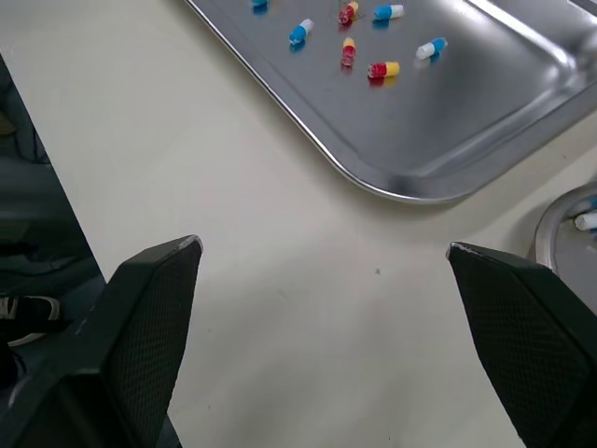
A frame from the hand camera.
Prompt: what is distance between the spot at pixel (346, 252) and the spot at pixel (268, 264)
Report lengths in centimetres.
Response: 3.6 cm

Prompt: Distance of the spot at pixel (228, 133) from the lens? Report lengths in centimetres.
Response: 19.9 cm

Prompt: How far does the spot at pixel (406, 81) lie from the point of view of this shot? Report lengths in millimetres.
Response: 221 mm

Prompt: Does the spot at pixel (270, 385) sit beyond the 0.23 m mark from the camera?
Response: no

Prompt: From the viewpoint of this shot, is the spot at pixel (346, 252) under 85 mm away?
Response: no

